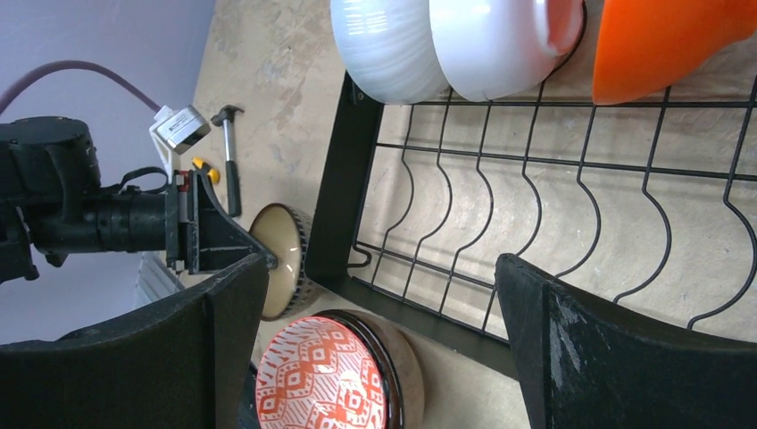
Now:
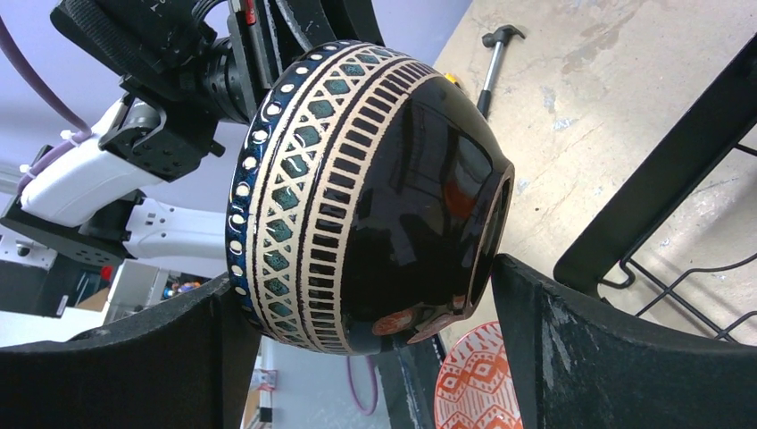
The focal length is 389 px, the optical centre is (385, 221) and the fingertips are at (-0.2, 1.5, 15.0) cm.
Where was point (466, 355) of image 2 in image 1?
[272, 373]
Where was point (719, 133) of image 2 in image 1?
[362, 139]
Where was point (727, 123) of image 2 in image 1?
[363, 132]
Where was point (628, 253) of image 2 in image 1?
[353, 238]
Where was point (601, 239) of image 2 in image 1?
[330, 237]
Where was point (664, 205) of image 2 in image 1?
[358, 194]
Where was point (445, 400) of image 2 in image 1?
[270, 422]
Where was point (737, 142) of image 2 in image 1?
[376, 142]
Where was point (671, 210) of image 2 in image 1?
[363, 198]
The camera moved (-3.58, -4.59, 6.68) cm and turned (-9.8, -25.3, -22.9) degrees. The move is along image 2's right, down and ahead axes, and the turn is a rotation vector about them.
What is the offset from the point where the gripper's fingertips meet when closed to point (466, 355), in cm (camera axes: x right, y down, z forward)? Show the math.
Match in image 1: (272, 373)
Lens distortion: small
Without the rotation = (272, 373) rotated by (9.8, 25.3, 22.9) degrees = (411, 278)
Parallax in y = 278 - 355 = -77 px
Pixels from centre = 278 - 221 = 57 px
Depth = (focal length · move down - pixels from centre · move ahead) / parallax = (389 · (-4.59) - 57 · 6.68) / (-77) = (-1785.51 - 380.76) / (-77) = -2166.27 / (-77) = 28.1 cm
Right of the camera = (x - centre x) · depth / focal length = (466 - 385) · 28.1 / 389 = 5.9 cm
Down from the camera = (y - centre y) · depth / focal length = (355 - 221) · 28.1 / 389 = 9.7 cm
From the fingertips = (right, down, depth) - fingertips = (5.9, 9.7, 28.1) - (-0.2, 1.5, 15.0) = (6.1, 8.2, 13.1) cm
Between the fingers? no
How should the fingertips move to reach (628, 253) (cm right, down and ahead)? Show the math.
Match in image 1: (353, 238)
Lens distortion: small
Without the rotation = (353, 238) rotated by (9.8, 25.3, 22.9) degrees = (537, 192)
Parallax in x = 537 - 628 = -91 px
Pixels from centre = 537 - 385 = 152 px
Depth = (focal length · move right - pixels from centre · move ahead) / parallax = (389 · (-3.58) - 152 · 6.68) / (-91) = (-1392.62 - 1015.36) / (-91) = -2407.98 / (-91) = 26.5 cm
Right of the camera = (x - centre x) · depth / focal length = (628 - 385) · 26.5 / 389 = 16.6 cm
Down from the camera = (y - centre y) · depth / focal length = (253 - 221) · 26.5 / 389 = 2.2 cm
From the fingertips = (right, down, depth) - fingertips = (16.6, 2.2, 26.5) - (-0.2, 1.5, 15.0) = (16.8, 0.7, 11.5) cm
Between the fingers? no
